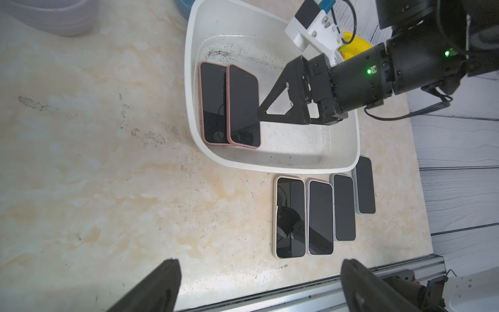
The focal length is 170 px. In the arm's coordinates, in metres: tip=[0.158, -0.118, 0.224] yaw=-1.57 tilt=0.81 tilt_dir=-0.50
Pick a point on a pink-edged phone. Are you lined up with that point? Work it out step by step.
Pink-edged phone: at (212, 72)
Going straight down, the gripper lands at: (194, 223)
Error right in the image ≈ 0.011 m
Error up in the image ≈ 0.249 m
Image right, in the arm's axes = (cos(yaw), sin(yaw)) = (cos(-1.57), sin(-1.57)) = (0.001, -1.000)
Image up, in the arm's axes = (-sin(yaw), cos(yaw)) = (1.000, 0.001)
Move = error right × image right + error up × image up = 0.011 × (0.001, -1.000) + 0.249 × (1.000, 0.001) = (0.249, -0.011) m
Target = tip + move = (0.158, -0.118) + (0.249, -0.011) = (0.407, -0.129) m
Distance to move = √(0.249² + (-0.011)²) = 0.249 m
Lined up (within 0.02 m)? 0.249 ≥ 0.02, so no
